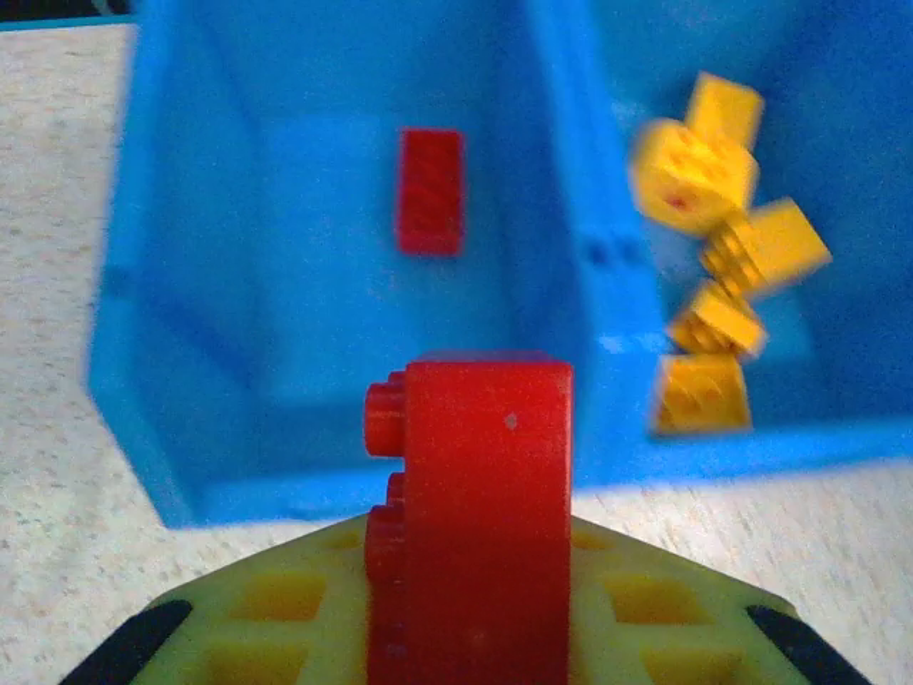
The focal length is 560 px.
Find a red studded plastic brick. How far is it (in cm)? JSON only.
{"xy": [471, 500], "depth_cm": 6.3}
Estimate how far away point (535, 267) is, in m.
0.23
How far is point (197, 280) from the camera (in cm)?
20.3
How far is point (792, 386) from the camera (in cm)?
27.2
